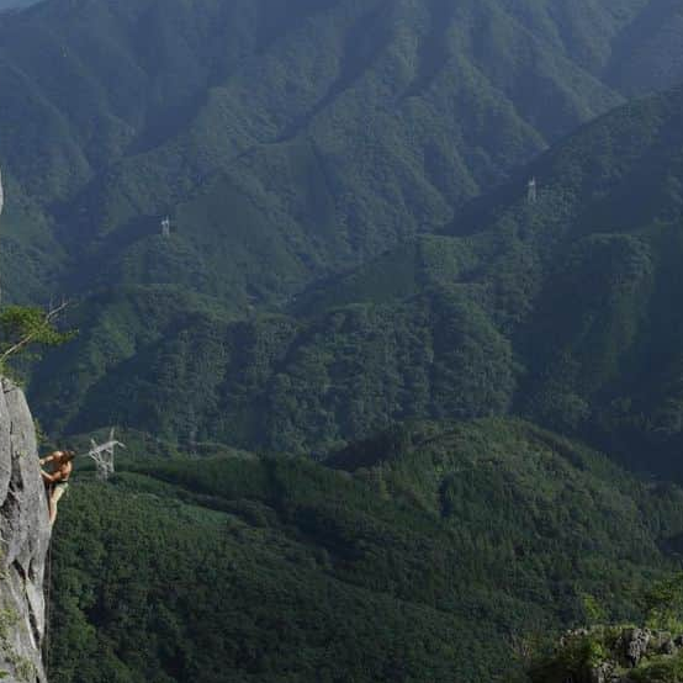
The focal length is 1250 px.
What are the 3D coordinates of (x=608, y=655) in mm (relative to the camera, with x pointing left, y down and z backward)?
(-6168, 7202, -28863)

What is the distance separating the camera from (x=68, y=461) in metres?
33.9

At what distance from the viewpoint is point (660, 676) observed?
27.8 metres

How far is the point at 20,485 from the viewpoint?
28.8 meters

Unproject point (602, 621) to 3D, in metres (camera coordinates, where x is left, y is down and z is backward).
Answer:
(-6.87, 7.34, -32.85)

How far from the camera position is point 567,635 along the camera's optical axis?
99.9ft

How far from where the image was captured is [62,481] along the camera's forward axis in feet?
110

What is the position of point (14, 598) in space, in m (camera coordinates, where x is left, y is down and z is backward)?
(7.07, 5.55, -28.38)

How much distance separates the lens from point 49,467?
110 ft

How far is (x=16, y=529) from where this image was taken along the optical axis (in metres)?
29.0

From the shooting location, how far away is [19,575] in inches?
1157

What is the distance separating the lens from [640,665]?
2827 centimetres
